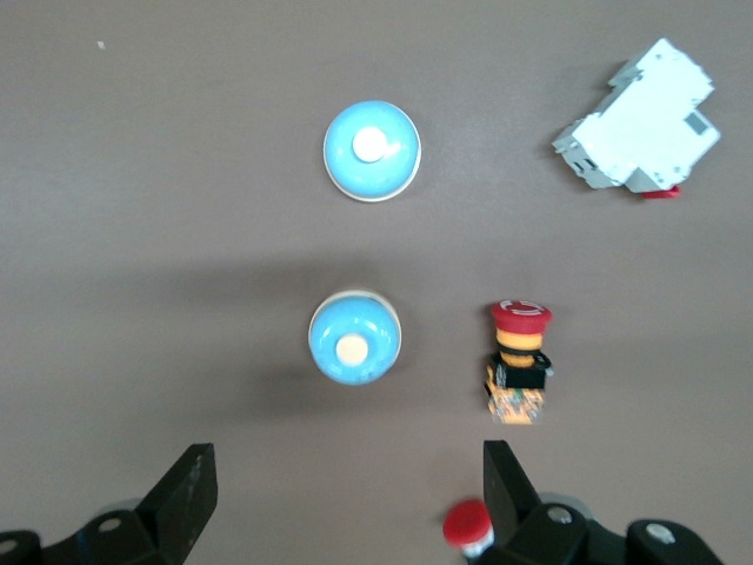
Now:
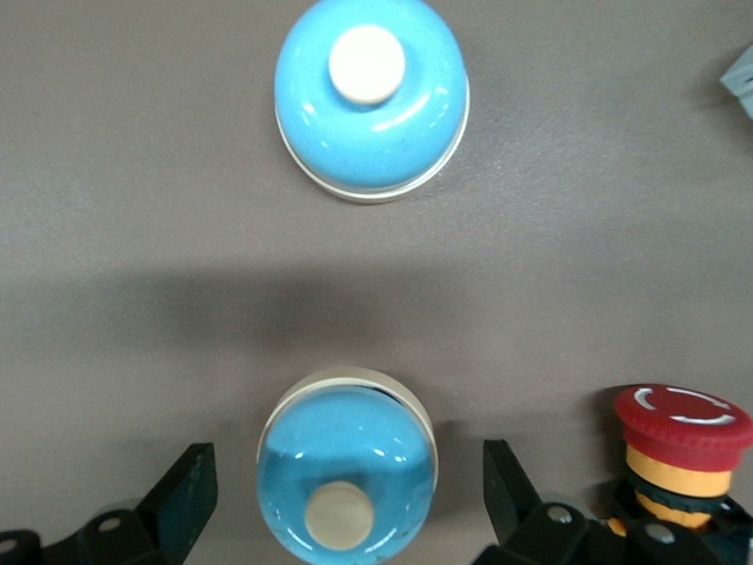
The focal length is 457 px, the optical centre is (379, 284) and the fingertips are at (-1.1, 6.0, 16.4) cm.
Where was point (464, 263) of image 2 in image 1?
[418, 235]
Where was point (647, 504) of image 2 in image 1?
[504, 357]
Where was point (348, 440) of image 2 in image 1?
[357, 319]
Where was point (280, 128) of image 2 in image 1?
[326, 165]
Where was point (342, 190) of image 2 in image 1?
[356, 196]
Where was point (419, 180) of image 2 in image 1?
[395, 192]
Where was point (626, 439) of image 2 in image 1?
[494, 324]
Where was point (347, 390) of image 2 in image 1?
[356, 297]
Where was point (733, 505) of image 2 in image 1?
[544, 357]
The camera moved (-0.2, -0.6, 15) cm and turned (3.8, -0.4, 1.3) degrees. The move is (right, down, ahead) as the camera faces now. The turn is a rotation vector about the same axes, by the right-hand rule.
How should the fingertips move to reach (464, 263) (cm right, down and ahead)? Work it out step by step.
Match in image 1: (418, 235)
Lens distortion: small
Corrected for the turn = (418, 235) rotated by (-3.8, 0.4, -1.3) degrees = (420, 265)
Parallax in x = 420 − 464 = -44 px
Pixels from centre = 420 − 379 = 41 px
Depth = (focal length × move right − pixels from centre × move ahead) ÷ parallax = (457 × (-0.2) − 41 × 15) ÷ (-44) = (-91.4 − 615) ÷ (-44) = -706.4 ÷ (-44) = 16.1 cm
Right of the camera = (x − centre x) × depth ÷ focal length = (464 − 379) × 16.1 ÷ 457 = 3.0 cm
Down from the camera = (y − centre y) × depth ÷ focal length = (263 − 284) × 16.1 ÷ 457 = -0.7 cm
Offset = (right, down, depth) − fingertips = (3.0, -0.7, 16.1) − (-1.1, 6.0, 16.4) = (4.1, -6.7, -0.3) cm
Between the fingers? no
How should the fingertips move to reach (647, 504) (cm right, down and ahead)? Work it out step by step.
Match in image 1: (504, 357)
Lens distortion: small
Corrected for the turn = (504, 357) rotated by (-3.8, 0.4, -1.3) degrees = (511, 386)
Parallax in x = 511 − 647 = -136 px
Pixels from centre = 511 − 379 = 132 px
Depth = (focal length × move right − pixels from centre × move ahead) ÷ parallax = (457 × (-0.2) − 132 × 15) ÷ (-136) = (-91.4 − 1980) ÷ (-136) = -2071.4 ÷ (-136) = 15.2 cm
Right of the camera ≈ 9.1 cm
Down from the camera ≈ 7.4 cm
Offset = (right, down, depth) − fingertips = (9.1, 7.4, 15.2) − (-1.1, 6.0, 16.4) = (10.2, 1.4, -1.2) cm
Between the fingers? no
